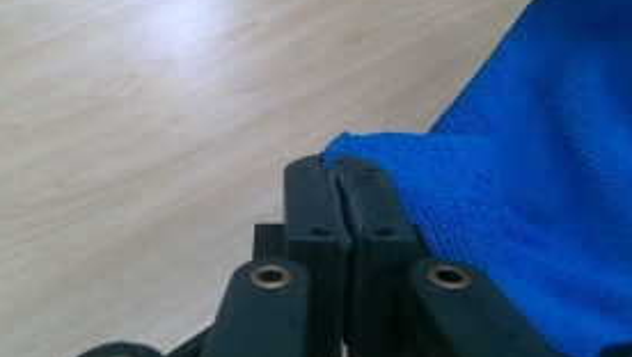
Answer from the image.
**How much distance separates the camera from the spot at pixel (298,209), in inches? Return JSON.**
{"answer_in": 3.5}

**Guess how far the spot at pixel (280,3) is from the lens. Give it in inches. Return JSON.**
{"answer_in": 14.5}

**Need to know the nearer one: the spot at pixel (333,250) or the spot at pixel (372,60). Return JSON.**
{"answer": "spot at pixel (333,250)"}

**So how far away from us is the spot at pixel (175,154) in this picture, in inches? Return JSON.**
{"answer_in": 10.4}

